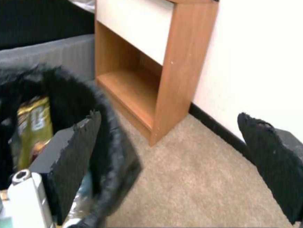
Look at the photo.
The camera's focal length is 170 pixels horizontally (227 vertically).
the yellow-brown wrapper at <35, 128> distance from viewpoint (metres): 0.285
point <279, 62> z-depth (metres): 0.597
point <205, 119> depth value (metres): 0.864
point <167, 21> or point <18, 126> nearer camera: point <18, 126>
